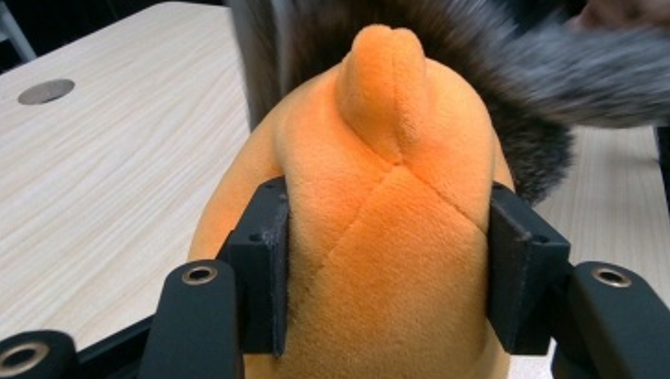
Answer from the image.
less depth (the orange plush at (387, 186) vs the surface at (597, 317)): The surface at (597, 317).
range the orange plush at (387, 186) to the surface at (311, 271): 2.4 cm.
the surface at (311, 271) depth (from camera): 8.4 cm.
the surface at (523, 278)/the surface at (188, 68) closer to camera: The surface at (523, 278).
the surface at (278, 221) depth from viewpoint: 8.0 cm.
